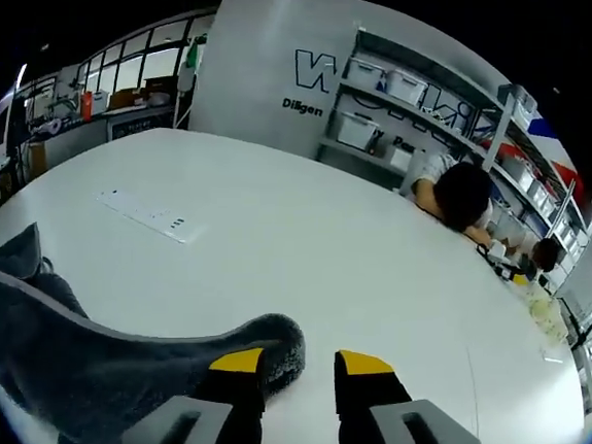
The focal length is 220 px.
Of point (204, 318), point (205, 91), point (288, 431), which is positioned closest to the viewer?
point (288, 431)

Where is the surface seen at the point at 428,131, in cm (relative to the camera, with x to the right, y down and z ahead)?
(141.9, -103.8, 190.0)

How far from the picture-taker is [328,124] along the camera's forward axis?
6.231 ft

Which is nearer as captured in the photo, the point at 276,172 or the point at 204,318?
the point at 204,318

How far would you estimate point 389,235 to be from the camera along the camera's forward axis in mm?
443

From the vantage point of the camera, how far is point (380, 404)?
4.9 cm

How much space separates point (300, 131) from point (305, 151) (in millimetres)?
235

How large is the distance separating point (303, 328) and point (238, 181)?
355 millimetres

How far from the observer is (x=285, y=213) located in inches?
15.75

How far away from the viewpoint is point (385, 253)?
374 millimetres

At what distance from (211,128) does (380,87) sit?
1.842 meters

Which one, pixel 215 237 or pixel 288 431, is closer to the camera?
pixel 288 431

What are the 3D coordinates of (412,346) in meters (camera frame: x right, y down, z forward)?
(0.147, 0.152, 0.211)

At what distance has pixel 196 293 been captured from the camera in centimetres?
21.2

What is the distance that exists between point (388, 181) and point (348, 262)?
195.8 centimetres

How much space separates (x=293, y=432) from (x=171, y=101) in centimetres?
280.5

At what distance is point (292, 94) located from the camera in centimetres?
201.1

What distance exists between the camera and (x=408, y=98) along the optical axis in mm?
1367

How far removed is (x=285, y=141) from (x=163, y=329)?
2.296 meters

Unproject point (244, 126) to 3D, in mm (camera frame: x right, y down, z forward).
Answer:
(-571, -1082, 2217)

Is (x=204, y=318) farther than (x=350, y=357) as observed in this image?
Yes

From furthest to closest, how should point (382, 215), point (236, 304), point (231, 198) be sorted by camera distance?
point (382, 215)
point (231, 198)
point (236, 304)

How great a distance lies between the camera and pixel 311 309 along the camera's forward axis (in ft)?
0.769
